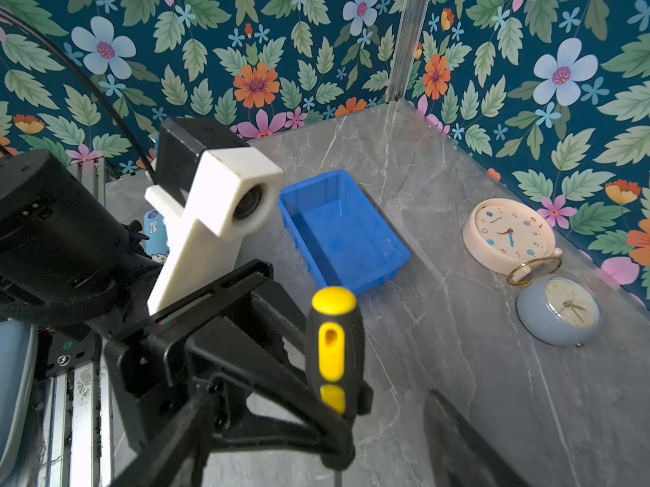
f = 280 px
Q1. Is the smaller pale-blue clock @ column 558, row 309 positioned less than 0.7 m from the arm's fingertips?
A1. yes

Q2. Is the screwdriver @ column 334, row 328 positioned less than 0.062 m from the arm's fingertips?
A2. yes

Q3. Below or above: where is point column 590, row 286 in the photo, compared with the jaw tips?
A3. above

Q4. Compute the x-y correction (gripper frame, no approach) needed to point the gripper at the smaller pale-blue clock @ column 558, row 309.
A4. right 0.313 m, down 0.144 m

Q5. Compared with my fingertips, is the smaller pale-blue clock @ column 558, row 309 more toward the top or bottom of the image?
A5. top

